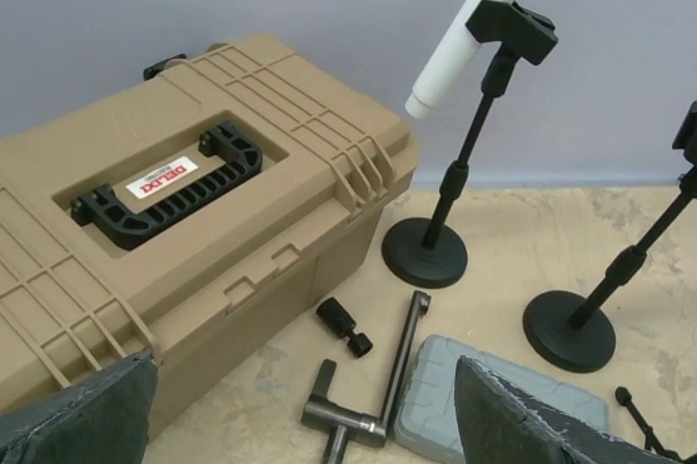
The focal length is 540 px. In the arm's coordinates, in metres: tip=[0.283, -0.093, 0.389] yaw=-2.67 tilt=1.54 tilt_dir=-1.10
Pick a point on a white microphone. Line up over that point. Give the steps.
White microphone: at (434, 89)
Spot straight below the gripper: below the picture
Offset right in the picture ≈ 0.117 m
Offset up in the picture ≈ 0.375 m
Picture right, in the arm's axes = (cos(yaw), sin(yaw)) = (cos(-2.67), sin(-2.67)) = (-0.891, -0.454)
Picture up, in the arm's axes = (-sin(yaw), cos(yaw)) = (0.454, -0.891)
Move = offset right × picture right + offset up × picture up = 0.117 × (-0.891, -0.454) + 0.375 × (0.454, -0.891) = (0.066, -0.387) m
Target = tip + move = (0.283, -0.093) + (0.066, -0.387) = (0.349, -0.480) m
Length of the move = √(0.066² + (-0.387)²) = 0.393 m
Lined up already (within 0.02 m)? 0.393 ≥ 0.02, so no
